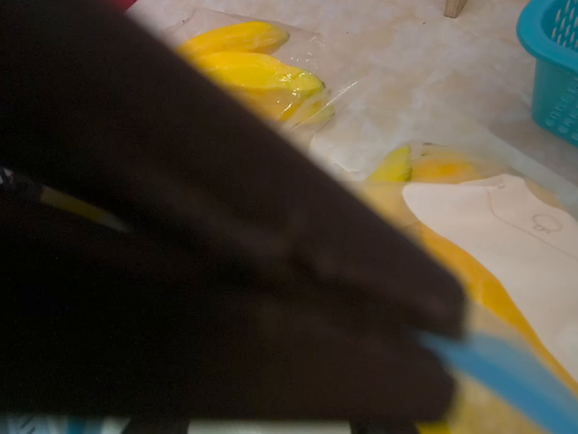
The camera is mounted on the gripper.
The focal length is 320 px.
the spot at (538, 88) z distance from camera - 0.262 metres
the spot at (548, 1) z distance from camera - 0.231 metres
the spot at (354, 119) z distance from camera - 0.354 metres
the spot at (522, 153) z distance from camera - 0.303 metres
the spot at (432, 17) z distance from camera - 0.374 metres
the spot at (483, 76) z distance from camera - 0.336 metres
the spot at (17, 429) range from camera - 0.326 metres
